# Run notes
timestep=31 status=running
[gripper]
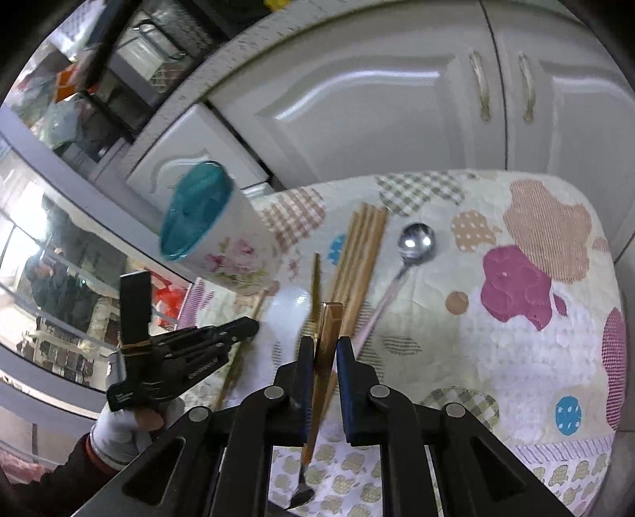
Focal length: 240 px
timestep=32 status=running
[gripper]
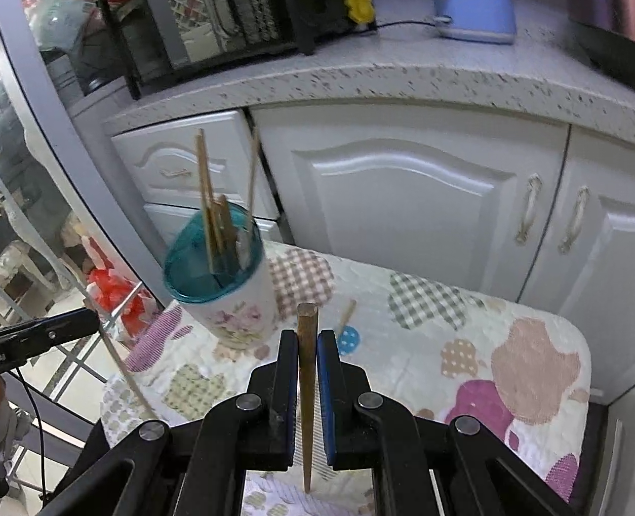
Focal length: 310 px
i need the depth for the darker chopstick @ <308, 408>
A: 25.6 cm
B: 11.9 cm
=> B
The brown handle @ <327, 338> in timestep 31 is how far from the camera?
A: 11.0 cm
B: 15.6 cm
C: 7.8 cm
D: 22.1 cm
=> A
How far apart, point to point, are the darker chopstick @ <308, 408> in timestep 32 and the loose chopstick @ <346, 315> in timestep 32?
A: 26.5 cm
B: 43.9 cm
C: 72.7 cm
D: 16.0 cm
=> A
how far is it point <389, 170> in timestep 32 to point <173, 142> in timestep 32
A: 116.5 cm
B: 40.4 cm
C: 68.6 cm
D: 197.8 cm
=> B
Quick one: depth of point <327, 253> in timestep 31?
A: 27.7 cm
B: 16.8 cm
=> A
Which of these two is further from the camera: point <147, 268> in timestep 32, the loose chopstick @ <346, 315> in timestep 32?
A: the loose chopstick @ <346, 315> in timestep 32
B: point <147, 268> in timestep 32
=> B
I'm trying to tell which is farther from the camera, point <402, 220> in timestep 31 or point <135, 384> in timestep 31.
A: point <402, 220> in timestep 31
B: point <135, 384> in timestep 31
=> A
